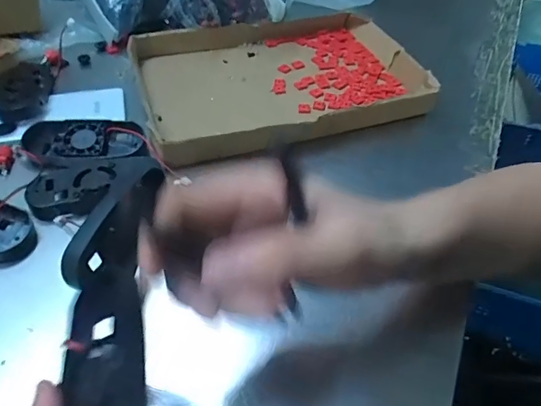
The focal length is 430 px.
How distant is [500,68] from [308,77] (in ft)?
0.88

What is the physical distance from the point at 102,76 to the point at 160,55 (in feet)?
0.26

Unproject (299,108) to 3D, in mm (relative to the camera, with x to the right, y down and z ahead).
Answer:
(33, -106, 477)

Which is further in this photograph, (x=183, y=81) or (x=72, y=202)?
(x=183, y=81)

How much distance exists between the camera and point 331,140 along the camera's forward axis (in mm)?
460

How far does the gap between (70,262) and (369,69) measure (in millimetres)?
414

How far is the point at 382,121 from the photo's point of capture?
0.46 meters

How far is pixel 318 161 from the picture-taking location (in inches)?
18.22

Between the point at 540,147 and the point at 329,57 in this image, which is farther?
the point at 540,147

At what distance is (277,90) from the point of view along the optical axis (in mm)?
505

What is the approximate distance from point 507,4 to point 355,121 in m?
0.52

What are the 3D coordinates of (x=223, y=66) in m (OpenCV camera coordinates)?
(-0.060, -0.175, 0.540)

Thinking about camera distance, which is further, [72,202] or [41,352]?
[72,202]

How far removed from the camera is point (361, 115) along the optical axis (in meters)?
0.44

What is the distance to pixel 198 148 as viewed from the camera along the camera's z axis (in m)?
0.40

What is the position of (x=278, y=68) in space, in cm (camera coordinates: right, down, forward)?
(1.0, -17.3, 54.1)

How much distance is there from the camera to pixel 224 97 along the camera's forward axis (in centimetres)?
49.7

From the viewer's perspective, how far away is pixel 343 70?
1.767 feet

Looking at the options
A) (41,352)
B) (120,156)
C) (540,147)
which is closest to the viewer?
(41,352)

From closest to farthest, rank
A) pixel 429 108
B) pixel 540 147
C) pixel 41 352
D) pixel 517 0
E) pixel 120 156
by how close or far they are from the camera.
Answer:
pixel 41 352, pixel 120 156, pixel 429 108, pixel 517 0, pixel 540 147

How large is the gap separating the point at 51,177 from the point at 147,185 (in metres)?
0.10

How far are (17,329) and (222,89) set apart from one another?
1.088 feet

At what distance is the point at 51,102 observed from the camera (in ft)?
1.53
